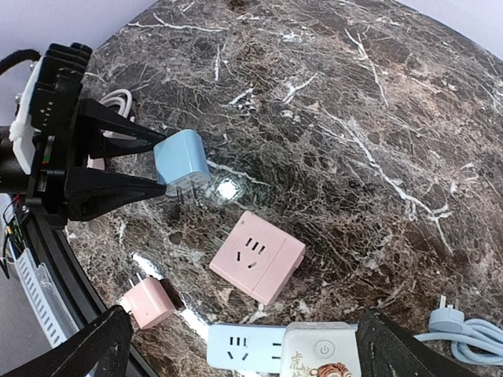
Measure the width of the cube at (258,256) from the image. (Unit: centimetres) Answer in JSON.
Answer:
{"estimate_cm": 6.1}
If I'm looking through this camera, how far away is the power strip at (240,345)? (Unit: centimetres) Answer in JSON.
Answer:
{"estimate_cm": 21.5}
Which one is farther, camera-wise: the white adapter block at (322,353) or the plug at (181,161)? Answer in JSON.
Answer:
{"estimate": "plug"}
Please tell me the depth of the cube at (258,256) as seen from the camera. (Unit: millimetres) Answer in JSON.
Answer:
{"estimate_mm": 212}
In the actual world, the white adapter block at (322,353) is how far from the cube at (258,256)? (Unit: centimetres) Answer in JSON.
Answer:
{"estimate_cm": 9.2}
